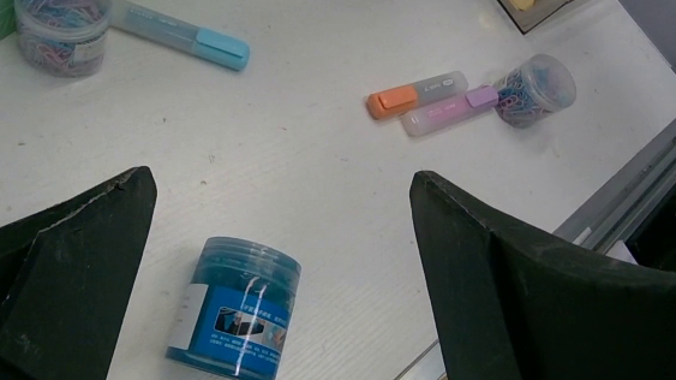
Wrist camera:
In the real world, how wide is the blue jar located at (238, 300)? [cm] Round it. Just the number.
6
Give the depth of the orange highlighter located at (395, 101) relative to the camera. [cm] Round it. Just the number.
42
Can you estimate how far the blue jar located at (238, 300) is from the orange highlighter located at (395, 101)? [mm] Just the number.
232
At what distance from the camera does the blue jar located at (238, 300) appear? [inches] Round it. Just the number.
10
